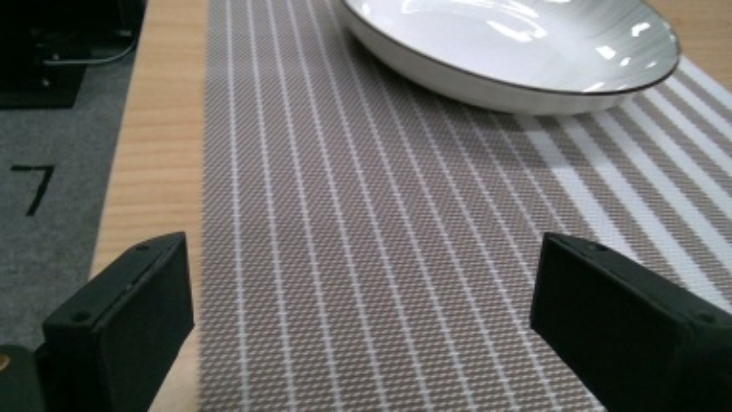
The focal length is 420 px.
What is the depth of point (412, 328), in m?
0.13
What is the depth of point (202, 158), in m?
0.17
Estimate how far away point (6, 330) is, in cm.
75.6
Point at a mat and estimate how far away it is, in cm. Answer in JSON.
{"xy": [351, 240], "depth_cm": 15.1}
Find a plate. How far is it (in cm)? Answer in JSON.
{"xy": [514, 43], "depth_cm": 25.8}
